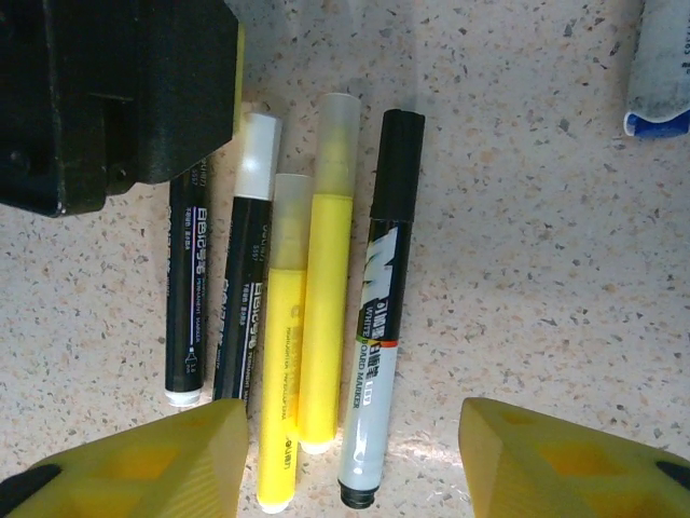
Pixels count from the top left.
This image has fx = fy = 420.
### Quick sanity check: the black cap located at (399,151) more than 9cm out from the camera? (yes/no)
Yes

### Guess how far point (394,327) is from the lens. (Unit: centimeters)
14.9cm

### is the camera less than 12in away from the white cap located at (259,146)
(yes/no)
Yes

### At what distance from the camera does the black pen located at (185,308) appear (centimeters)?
16.7cm

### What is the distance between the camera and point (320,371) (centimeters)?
16.0cm

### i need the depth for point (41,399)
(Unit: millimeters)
205mm

